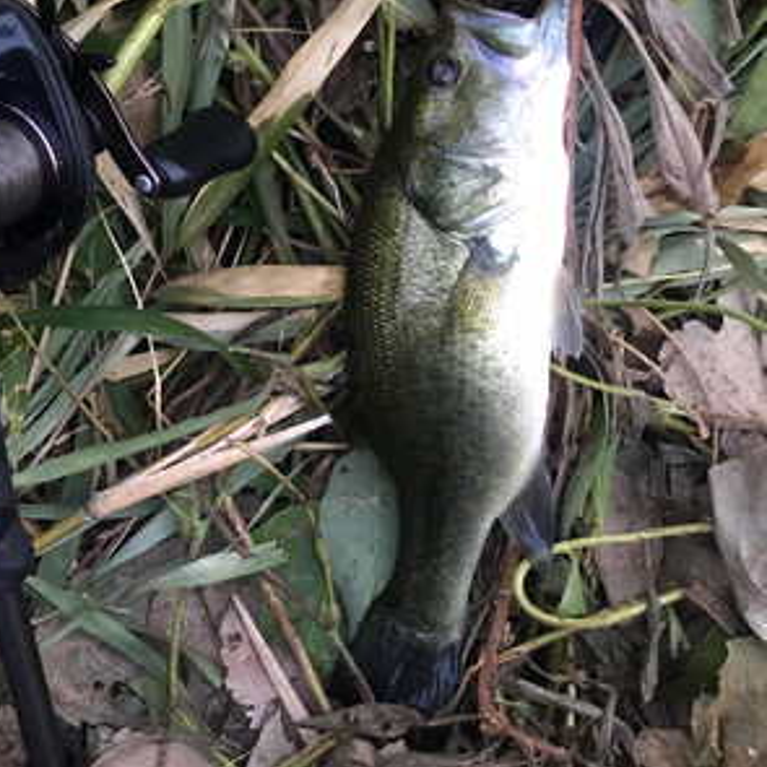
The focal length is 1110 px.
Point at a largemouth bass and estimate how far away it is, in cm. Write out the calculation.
Location: (461, 326)
Edges: (419, 705), (497, 14)
Apparent size = √((497 - 419)² + (705 - 14)²) = 695 px
Physical size ≈ 21.4 cm
Depth = focal length · physical size / apparent size = 1110 · 21.4 / 695 = 34.2 cm
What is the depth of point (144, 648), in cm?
38.4
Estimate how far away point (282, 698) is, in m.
0.380
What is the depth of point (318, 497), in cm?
38.3
